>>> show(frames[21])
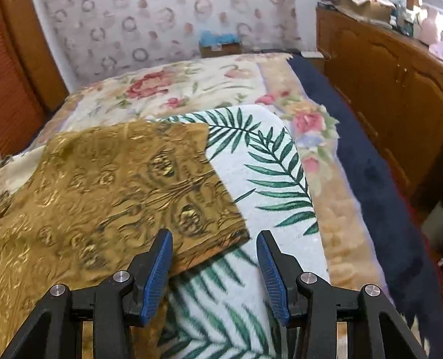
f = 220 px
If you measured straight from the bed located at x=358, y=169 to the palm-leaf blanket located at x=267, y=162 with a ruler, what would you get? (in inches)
17.4 inches

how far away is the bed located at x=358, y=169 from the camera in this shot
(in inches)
19.5 inches

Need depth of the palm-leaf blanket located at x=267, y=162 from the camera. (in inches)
7.2 inches

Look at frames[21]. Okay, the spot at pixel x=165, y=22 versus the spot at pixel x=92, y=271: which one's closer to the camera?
The spot at pixel x=92, y=271

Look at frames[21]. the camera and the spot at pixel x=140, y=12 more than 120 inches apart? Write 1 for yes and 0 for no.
0

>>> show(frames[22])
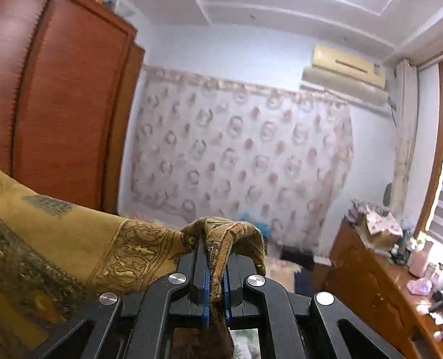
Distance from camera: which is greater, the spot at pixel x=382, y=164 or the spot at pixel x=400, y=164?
The spot at pixel x=382, y=164

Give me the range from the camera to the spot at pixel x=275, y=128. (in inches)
80.9 inches

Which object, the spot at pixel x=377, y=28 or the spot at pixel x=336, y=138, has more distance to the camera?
The spot at pixel x=336, y=138

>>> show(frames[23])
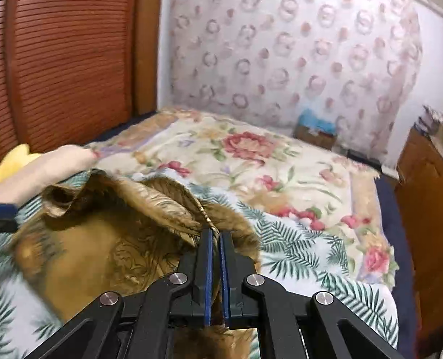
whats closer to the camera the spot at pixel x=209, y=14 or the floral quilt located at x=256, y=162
The floral quilt located at x=256, y=162

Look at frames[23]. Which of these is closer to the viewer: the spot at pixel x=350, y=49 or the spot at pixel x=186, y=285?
The spot at pixel x=186, y=285

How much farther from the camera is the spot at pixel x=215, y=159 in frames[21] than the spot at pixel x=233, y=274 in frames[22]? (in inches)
4.5 inches

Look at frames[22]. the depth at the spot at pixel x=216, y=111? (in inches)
84.3 inches

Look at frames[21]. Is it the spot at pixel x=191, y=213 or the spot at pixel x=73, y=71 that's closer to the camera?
The spot at pixel x=191, y=213

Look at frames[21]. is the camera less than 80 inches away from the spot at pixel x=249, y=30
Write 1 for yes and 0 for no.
1

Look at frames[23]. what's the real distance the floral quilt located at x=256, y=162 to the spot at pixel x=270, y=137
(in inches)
12.1 inches

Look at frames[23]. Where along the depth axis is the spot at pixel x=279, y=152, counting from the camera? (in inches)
43.2 inches

